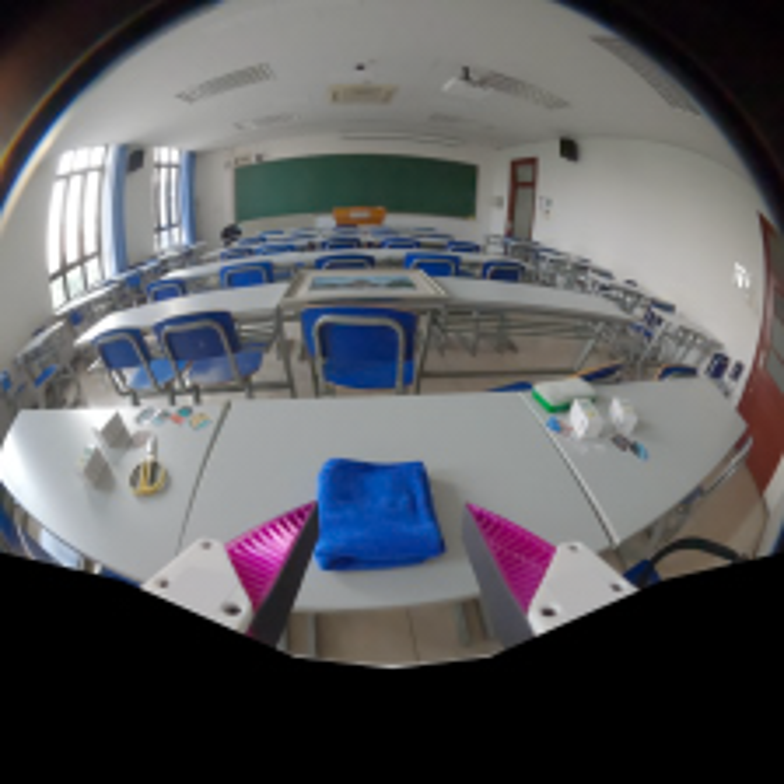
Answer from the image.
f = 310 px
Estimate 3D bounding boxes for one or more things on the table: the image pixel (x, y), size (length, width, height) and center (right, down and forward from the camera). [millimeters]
1. blue folded towel: [369, 516]; [140, 139, 42]; [-20, 151, 358] mm

